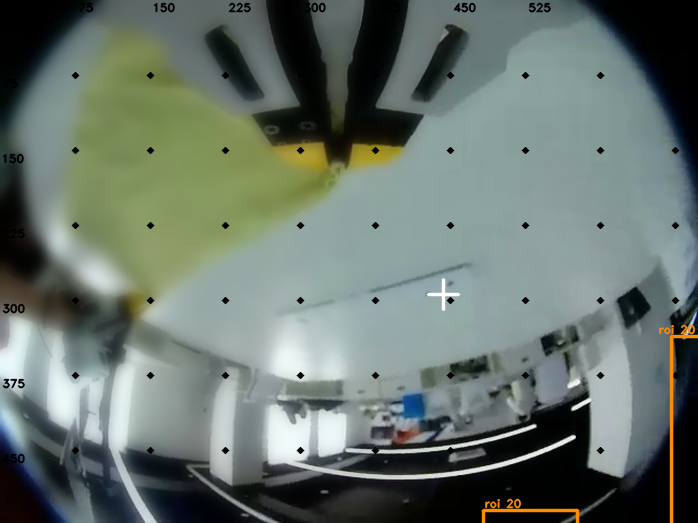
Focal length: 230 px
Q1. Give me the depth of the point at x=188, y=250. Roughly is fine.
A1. The distance from the camera to the point at x=188, y=250 is 0.21 m.

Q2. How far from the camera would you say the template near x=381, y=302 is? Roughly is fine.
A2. The estimated depth of the template near x=381, y=302 from the camera is 0.31 m.

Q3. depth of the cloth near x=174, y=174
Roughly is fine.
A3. Judging by eye, the cloth near x=174, y=174 is 0.14 m from the camera.

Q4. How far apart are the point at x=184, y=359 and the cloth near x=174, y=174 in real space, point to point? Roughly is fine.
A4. A straight line from the point at x=184, y=359 to the cloth near x=174, y=174 would be 4.96 m long.

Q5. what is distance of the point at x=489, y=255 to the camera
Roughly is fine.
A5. Seen from the camera, the point at x=489, y=255 lies at a depth of 0.22 m.

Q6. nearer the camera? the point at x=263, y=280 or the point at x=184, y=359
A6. Comparing the point at x=263, y=280 with the point at x=184, y=359, the nearer to the camera is the point at x=263, y=280.

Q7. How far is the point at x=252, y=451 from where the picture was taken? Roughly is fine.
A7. Seen from the camera, the point at x=252, y=451 lies at a depth of 3.01 m.

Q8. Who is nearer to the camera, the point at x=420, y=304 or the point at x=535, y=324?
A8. Looking at the point at x=420, y=304 and the point at x=535, y=324, what sits nearer the lens is the point at x=420, y=304.

